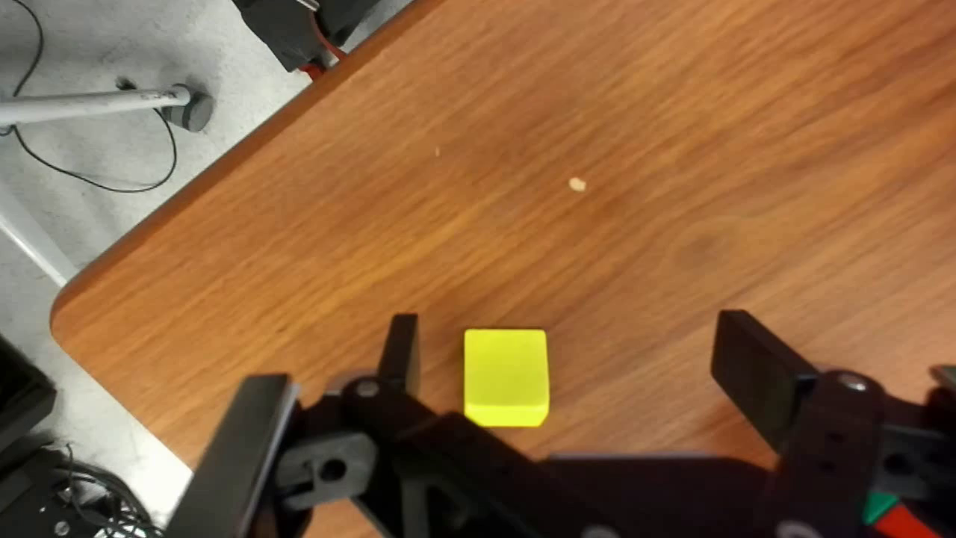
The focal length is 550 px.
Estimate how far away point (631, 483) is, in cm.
8.9
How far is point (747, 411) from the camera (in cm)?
14.3
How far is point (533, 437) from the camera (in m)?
0.221
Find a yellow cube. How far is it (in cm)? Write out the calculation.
Pixel: (506, 352)
Endpoints: (506, 329), (506, 426)
Apparent size = 426 - 329 = 97 px
Physical size: about 3.5 cm
Depth = focal length * physical size / apparent size = 550 * 3.5 / 97 = 19.8 cm
